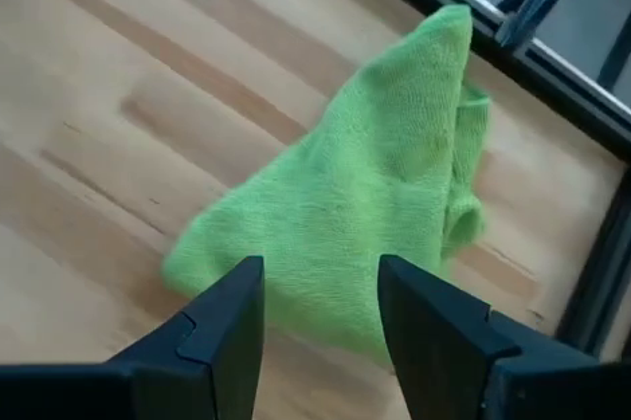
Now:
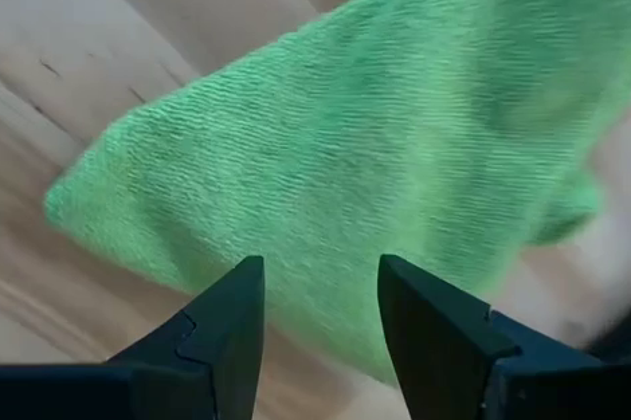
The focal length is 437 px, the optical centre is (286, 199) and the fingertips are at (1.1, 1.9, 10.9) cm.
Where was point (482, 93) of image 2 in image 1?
[383, 161]
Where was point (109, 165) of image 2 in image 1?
[195, 240]
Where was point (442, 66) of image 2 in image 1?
[356, 152]
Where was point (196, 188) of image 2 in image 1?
[243, 242]
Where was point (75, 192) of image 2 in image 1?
[177, 260]
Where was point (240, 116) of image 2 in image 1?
[260, 201]
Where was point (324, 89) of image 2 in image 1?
[300, 179]
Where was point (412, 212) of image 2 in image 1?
[366, 231]
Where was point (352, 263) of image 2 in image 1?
[341, 266]
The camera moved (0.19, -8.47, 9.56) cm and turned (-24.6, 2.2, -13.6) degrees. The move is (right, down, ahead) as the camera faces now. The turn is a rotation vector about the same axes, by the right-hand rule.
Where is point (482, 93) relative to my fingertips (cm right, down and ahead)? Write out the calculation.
Match in image 1: (383, 161)
Lens distortion: small
With the camera's turn undone = (383, 161) rotated by (24.6, -2.2, 13.6) degrees = (408, -19)
Disparity in y = -19 - 93 = -112 px
Pixels from centre = -19 - 199 = -218 px
Depth = (focal length · move down - pixels from centre · move ahead) / disparity = (437 · (-8.47) - (-218) · 9.56) / (-112) = (-3701.39 - (-2084.08)) / (-112) = -1617.31 / (-112) = 14.4 cm
Right of the camera = (x - centre x) · depth / focal length = (482 - 286) · 14.4 / 437 = 6.5 cm
Down from the camera = (y - centre y) · depth / focal length = (93 - 199) · 14.4 / 437 = -3.5 cm
From the fingertips = (right, down, depth) - fingertips = (6.5, -3.5, 14.4) - (1.1, 1.9, 10.9) = (5.4, -5.4, 3.5) cm
Between the fingers? no
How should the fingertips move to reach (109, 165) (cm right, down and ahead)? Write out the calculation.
Match in image 1: (195, 240)
Lens distortion: small
With the camera's turn undone = (195, 240) rotated by (24.6, -2.2, 13.6) degrees = (187, 20)
Disparity in y = 20 - 165 = -145 px
Pixels from centre = 20 - 199 = -179 px
Depth = (focal length · move down - pixels from centre · move ahead) / disparity = (437 · (-8.47) - (-179) · 9.56) / (-145) = (-3701.39 - (-1711.24)) / (-145) = -1990.15 / (-145) = 13.7 cm
Right of the camera = (x - centre x) · depth / focal length = (109 - 286) · 13.7 / 437 = -5.5 cm
Down from the camera = (y - centre y) · depth / focal length = (165 - 199) · 13.7 / 437 = -1.1 cm
From the fingertips = (right, down, depth) - fingertips = (-5.5, -1.1, 13.7) - (1.1, 1.9, 10.9) = (-6.6, -3.0, 2.8) cm
Between the fingers? no
